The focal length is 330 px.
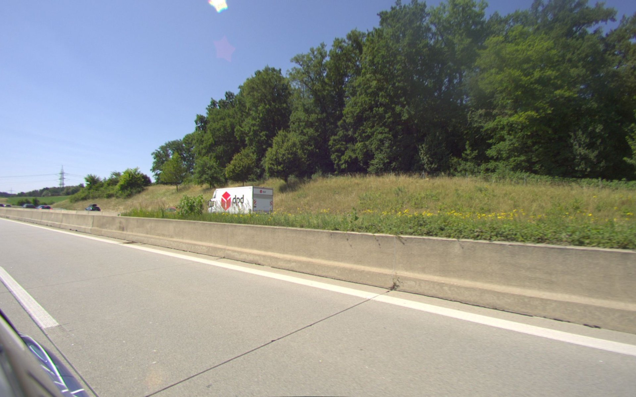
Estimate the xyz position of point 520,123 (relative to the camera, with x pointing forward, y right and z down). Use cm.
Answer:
(3859, 2427, -835)

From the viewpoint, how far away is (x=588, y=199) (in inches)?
969

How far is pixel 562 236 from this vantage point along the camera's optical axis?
14.4 feet

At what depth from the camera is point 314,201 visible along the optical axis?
41890mm

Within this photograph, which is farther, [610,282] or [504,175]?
[504,175]

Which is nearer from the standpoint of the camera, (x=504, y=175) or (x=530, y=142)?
(x=504, y=175)

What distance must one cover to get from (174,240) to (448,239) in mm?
8746

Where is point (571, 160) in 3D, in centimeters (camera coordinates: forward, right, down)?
(3702, 2900, -396)

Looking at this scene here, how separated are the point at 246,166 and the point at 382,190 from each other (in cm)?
2929

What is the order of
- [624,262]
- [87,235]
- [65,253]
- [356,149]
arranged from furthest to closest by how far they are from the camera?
1. [356,149]
2. [87,235]
3. [65,253]
4. [624,262]

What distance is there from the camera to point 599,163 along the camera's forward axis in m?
35.3

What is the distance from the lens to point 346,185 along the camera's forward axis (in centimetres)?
4323

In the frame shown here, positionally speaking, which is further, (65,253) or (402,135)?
(402,135)

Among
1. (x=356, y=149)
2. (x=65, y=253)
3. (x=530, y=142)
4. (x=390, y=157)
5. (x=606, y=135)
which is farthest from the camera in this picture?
(x=356, y=149)

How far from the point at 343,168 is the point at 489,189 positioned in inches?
1156

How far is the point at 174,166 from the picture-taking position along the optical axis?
7667cm

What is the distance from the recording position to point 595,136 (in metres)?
35.9

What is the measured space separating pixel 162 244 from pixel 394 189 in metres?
29.6

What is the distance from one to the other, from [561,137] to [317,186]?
33184 mm

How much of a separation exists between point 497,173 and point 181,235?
1784 inches

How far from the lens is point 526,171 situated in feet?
131

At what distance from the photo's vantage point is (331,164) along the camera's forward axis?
64718 millimetres

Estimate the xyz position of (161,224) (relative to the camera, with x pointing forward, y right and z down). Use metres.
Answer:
(11.61, -5.33, 0.92)
